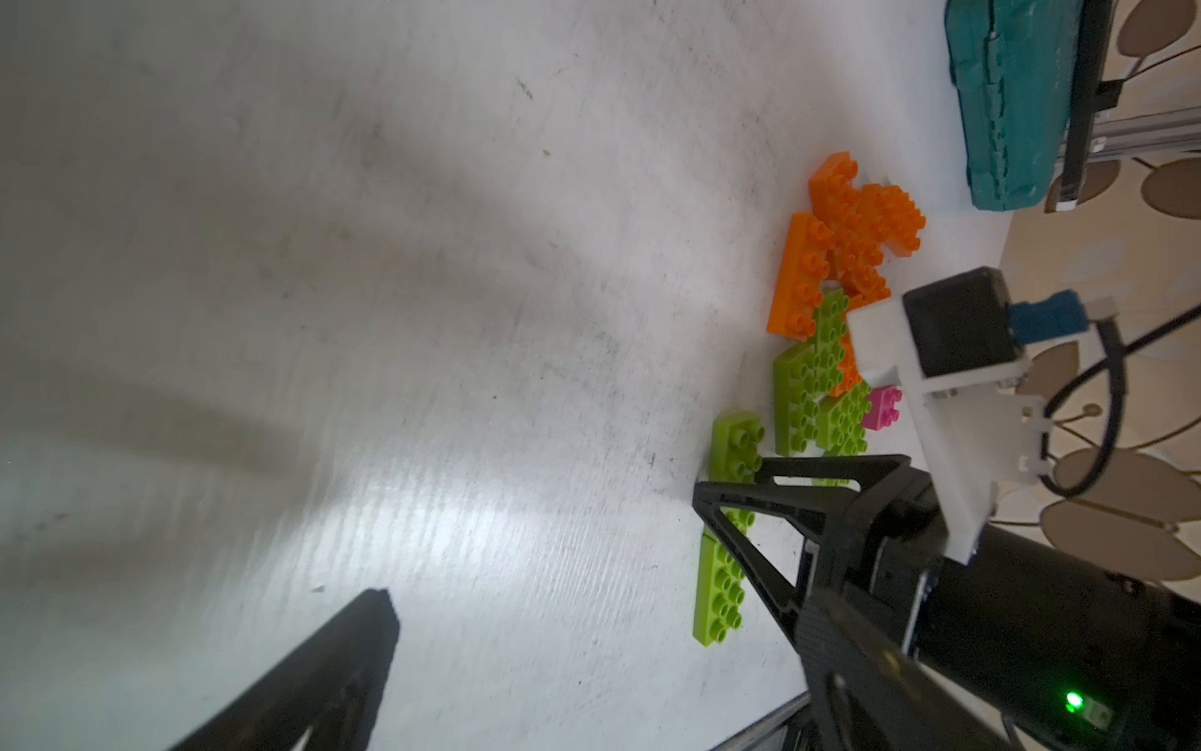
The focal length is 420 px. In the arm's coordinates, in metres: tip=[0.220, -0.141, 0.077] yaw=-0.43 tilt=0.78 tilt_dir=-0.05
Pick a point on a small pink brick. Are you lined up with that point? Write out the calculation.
Small pink brick: pixel (883, 407)
Spot straight below the gripper: (470, 503)
Gap right in the picture: about 0.328 m
Gap up in the picture: about -0.024 m (measured parallel to the ground, though from here the point appears above the landing spot)
Picture right, in the arm's axes = (cos(yaw), sin(yaw)) = (cos(-0.43), sin(-0.43)) = (0.909, -0.417)
Picture up, in the arm's axes = (-sin(yaw), cos(yaw)) = (0.417, 0.909)
Move = gap right * picture right + gap up * picture up = 0.328 * (0.909, -0.417) + (-0.024) * (0.417, 0.909) = (0.288, -0.159) m
Target = tip + move = (0.220, -0.141) + (0.288, -0.159) = (0.508, -0.300) m
Distance to move = sqrt(0.288^2 + (-0.159)^2) = 0.329 m
Lined up (within 0.02 m)? 0.329 >= 0.02, so no
